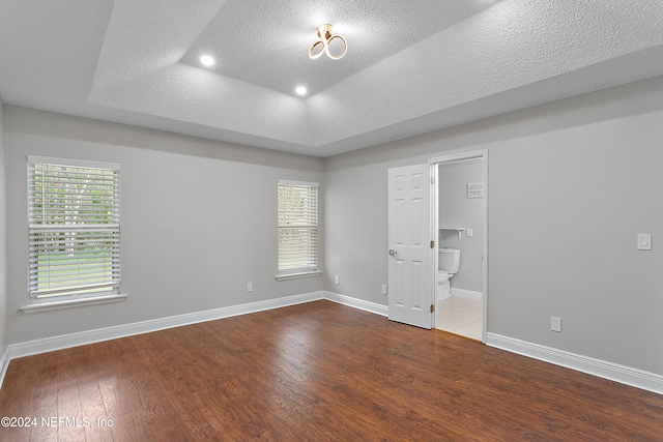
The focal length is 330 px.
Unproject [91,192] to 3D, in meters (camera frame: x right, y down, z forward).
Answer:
(-2.65, -0.32, 3.69)

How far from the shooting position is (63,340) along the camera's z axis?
3516mm

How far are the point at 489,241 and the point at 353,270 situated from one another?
2.21 m

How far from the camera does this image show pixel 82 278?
362 centimetres

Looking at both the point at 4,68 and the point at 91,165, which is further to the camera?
the point at 91,165

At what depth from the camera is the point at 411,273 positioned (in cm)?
441

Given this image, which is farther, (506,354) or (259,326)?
(259,326)

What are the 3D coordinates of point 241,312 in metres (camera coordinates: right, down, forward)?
(-1.29, 1.31, 4.80)

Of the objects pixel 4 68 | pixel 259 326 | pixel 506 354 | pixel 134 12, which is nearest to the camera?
pixel 134 12

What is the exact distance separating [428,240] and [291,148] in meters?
2.44

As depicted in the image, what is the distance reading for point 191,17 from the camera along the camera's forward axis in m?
2.42

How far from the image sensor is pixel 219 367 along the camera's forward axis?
306 cm

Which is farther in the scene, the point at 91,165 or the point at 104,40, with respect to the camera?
the point at 91,165

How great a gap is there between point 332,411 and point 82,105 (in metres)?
3.61

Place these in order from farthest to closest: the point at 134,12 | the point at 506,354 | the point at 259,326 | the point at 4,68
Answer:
1. the point at 259,326
2. the point at 506,354
3. the point at 4,68
4. the point at 134,12

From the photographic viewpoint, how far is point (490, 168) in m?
3.64

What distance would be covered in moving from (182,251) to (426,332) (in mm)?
3222

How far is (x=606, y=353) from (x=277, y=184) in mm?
4325

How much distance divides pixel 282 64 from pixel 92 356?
348 cm

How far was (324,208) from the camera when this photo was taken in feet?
19.1

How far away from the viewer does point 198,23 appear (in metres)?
2.56

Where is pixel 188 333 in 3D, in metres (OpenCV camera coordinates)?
(-1.71, 1.35, 3.99)

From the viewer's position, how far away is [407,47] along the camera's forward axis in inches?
122
